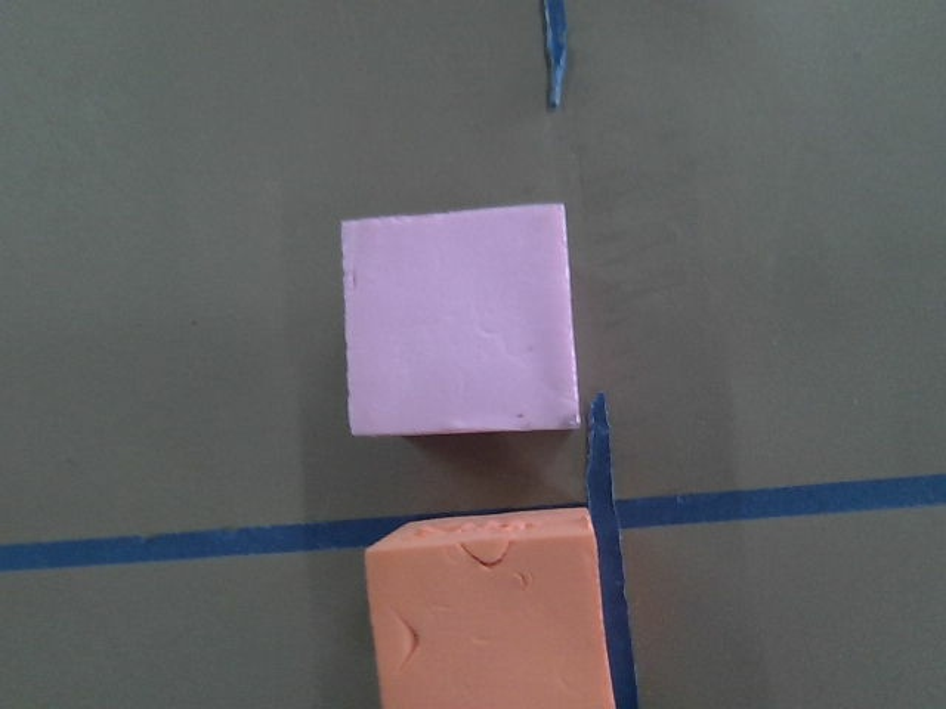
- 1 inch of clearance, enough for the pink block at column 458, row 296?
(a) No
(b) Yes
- (a) No
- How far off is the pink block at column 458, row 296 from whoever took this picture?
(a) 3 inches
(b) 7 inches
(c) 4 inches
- (b) 7 inches
